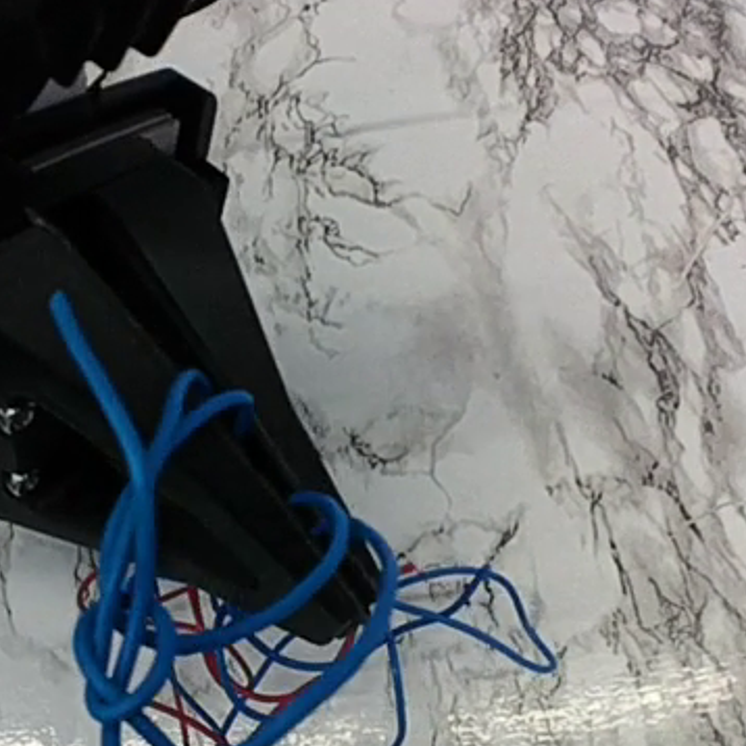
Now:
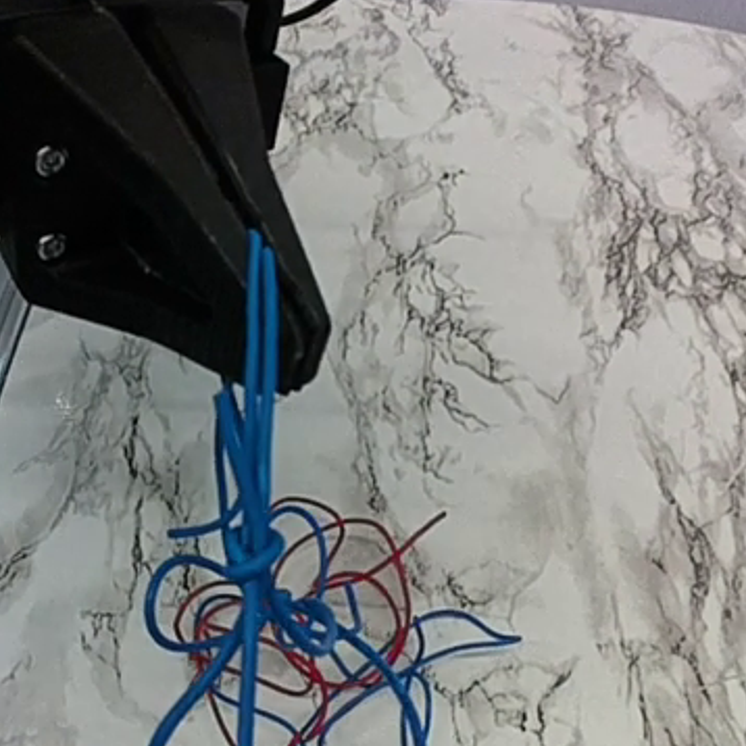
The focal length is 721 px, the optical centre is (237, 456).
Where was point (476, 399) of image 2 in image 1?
[360, 228]
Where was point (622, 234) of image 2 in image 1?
[515, 25]
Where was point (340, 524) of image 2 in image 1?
hidden
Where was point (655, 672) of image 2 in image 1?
[625, 510]
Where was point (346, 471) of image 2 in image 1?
hidden
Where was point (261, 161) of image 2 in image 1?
moved
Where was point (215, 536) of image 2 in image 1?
hidden
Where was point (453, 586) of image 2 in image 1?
[358, 445]
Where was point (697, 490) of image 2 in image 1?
[646, 286]
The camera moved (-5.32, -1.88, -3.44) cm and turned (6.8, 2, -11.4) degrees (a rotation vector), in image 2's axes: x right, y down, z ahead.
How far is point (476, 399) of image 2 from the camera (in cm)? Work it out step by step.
Same point in image 1: (360, 228)
Lens distortion: too large to triangulate
Depth ≈ 29.7 cm
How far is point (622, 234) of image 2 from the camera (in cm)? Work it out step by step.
Same point in image 1: (515, 25)
Lens distortion: too large to triangulate
Depth ≈ 33.5 cm
